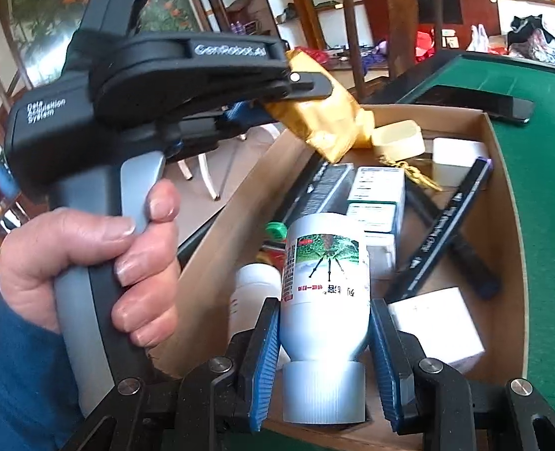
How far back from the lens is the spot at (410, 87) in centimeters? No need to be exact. 41 cm
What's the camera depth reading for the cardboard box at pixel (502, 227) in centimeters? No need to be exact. 16 cm
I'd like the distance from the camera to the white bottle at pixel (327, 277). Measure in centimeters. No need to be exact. 11 cm
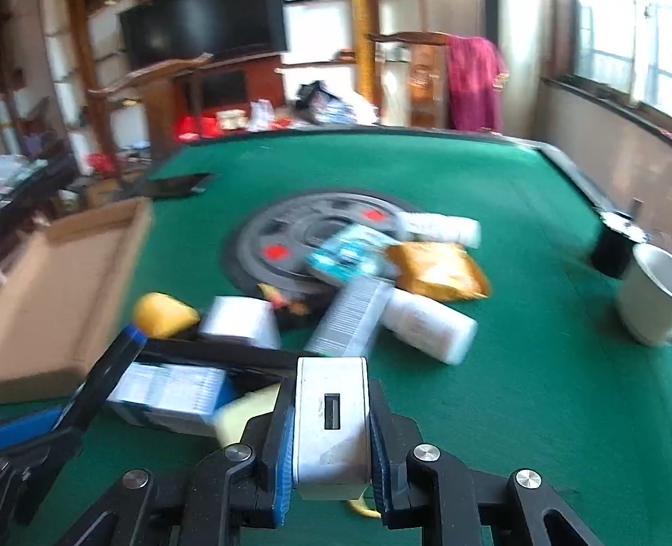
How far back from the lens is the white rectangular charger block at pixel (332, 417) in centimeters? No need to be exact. 10 cm
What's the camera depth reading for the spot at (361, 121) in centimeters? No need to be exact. 185 cm
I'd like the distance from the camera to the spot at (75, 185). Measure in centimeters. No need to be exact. 147 cm
